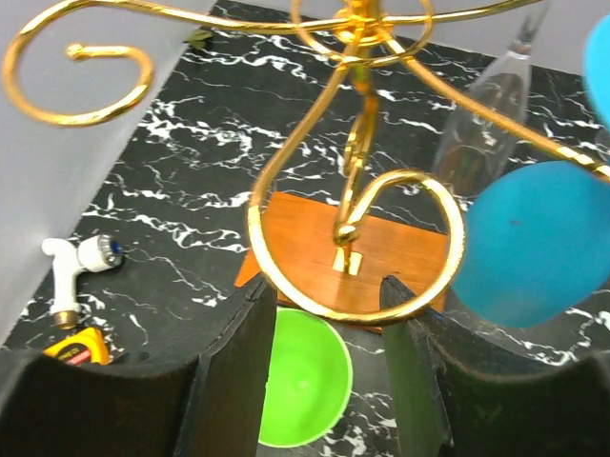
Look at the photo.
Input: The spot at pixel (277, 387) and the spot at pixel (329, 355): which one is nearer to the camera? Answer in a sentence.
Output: In this photo, of the spot at pixel (277, 387) and the spot at pixel (329, 355), the one closer to the camera is the spot at pixel (329, 355).
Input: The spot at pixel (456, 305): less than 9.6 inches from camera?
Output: No
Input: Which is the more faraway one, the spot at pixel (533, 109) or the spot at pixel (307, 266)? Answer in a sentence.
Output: In this photo, of the spot at pixel (533, 109) and the spot at pixel (307, 266), the more distant one is the spot at pixel (533, 109).
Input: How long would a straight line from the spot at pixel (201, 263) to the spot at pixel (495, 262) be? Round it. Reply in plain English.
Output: Straight-line distance, the spot at pixel (201, 263) to the spot at pixel (495, 262): 14 inches.
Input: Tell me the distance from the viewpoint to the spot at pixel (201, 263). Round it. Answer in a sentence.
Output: The z-distance from the camera to the spot at pixel (201, 263) is 19 inches.
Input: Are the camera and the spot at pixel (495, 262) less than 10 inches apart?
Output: Yes
